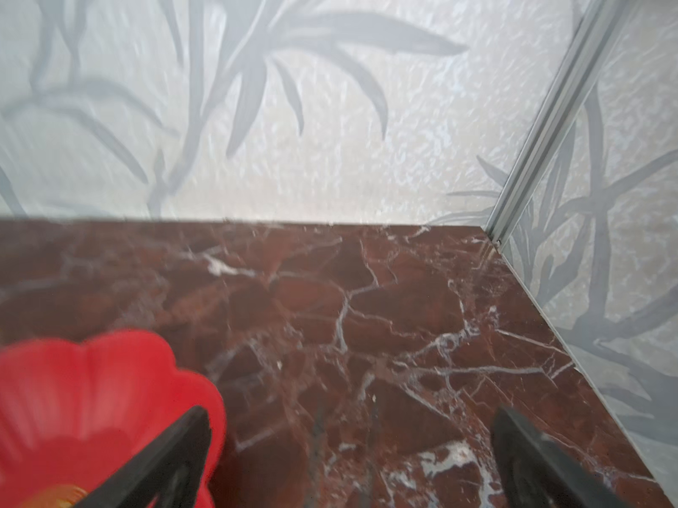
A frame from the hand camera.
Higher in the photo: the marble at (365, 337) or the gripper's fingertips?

the marble at (365, 337)

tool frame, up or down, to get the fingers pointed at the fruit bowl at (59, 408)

down

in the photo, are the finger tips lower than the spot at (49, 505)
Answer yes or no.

no

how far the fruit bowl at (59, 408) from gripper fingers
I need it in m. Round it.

0.29 metres

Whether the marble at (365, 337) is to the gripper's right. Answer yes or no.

yes

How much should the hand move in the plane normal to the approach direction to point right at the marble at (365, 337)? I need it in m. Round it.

right by 0.02 metres, down by 0.14 metres

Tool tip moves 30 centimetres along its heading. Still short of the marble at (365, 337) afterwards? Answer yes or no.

no

